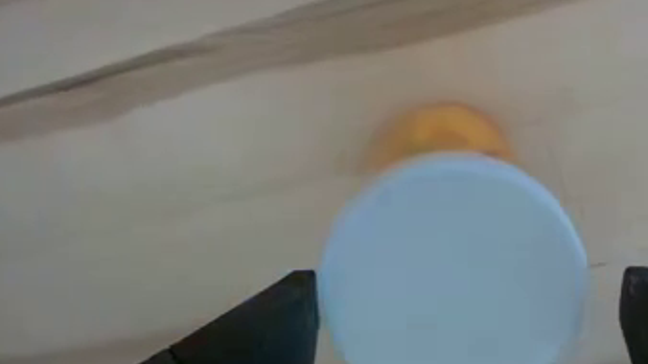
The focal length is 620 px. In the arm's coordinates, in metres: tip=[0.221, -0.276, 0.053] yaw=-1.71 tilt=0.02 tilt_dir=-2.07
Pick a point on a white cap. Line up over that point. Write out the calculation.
White cap: at (451, 276)
Spot straight below the gripper: (469, 298)
Offset right in the picture ~ -0.003 m
Offset up in the picture ~ 0.010 m
Picture right, in the arm's axes = (cos(yaw), sin(yaw)) = (cos(-1.71), sin(-1.71)) = (-0.139, -0.990)
Picture up, in the arm's axes = (-sin(yaw), cos(yaw)) = (0.990, -0.139)
Move = offset right * picture right + offset up * picture up = -0.003 * (-0.139, -0.990) + 0.010 * (0.990, -0.139) = (0.010, 0.002) m
Target = tip + move = (0.221, -0.276) + (0.010, 0.002) = (0.231, -0.274) m
Distance to move = sqrt(0.010**2 + 0.002**2) = 0.010 m
Lined up before the move (within 0.02 m)? 0.010 < 0.02, so yes
